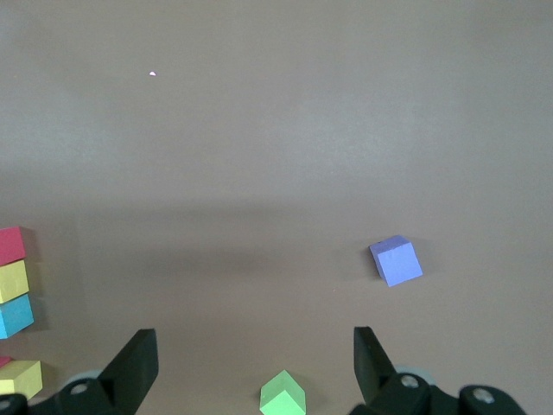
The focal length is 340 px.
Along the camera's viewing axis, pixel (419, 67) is 55.6 centimeters out.
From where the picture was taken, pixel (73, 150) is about 60.7 centimeters away.
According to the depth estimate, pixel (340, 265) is 60.6 centimeters from the camera.
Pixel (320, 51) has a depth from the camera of 56.2 centimeters.
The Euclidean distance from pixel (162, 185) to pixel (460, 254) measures 54.9 centimeters.
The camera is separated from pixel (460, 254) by 59.1 centimeters.
